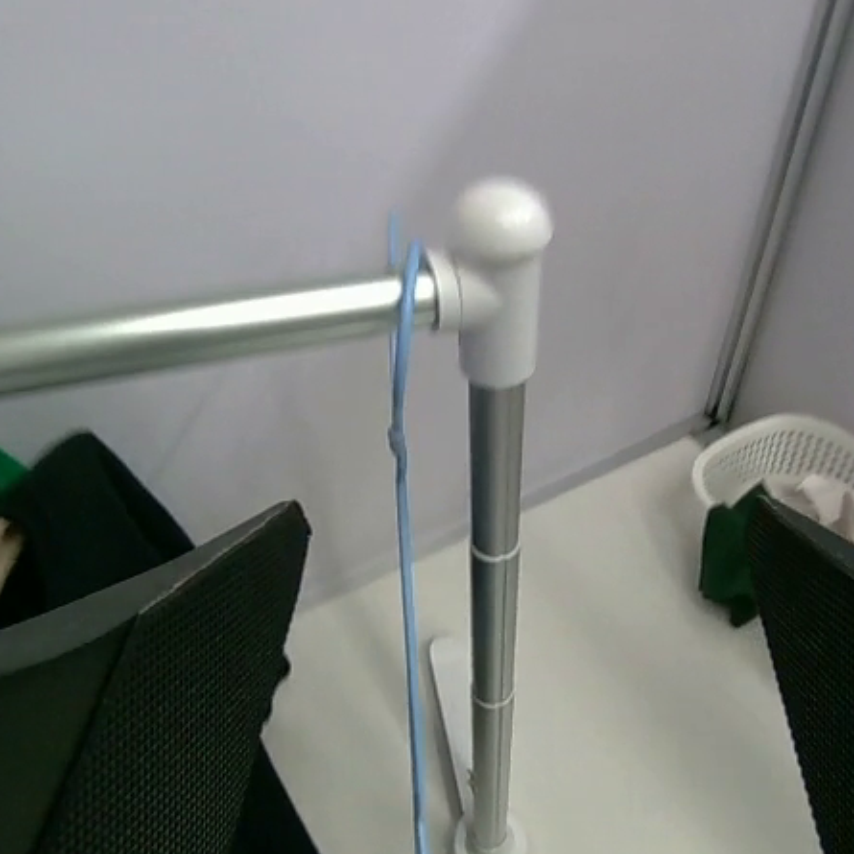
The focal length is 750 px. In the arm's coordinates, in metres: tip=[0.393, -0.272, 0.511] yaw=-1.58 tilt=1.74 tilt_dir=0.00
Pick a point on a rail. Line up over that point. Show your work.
Rail: at (162, 334)
Spot straight below the gripper: below the image
Error right in the image ≈ -0.094 m
Error up in the image ≈ 0.061 m
Image right, in the arm's axes = (cos(yaw), sin(yaw)) = (cos(-1.58), sin(-1.58)) = (-0.009, -1.000)
Image up, in the arm's axes = (-sin(yaw), cos(yaw)) = (1.000, -0.009)
Move = error right × image right + error up × image up = -0.094 × (-0.009, -1.000) + 0.061 × (1.000, -0.009) = (0.062, 0.093) m
Goal = tip + move = (0.393, -0.272) + (0.062, 0.093) = (0.455, -0.179) m
Distance to move = √(0.062² + 0.093²) = 0.112 m
Already lined up (within 0.02 m)? 0.112 ≥ 0.02, so no
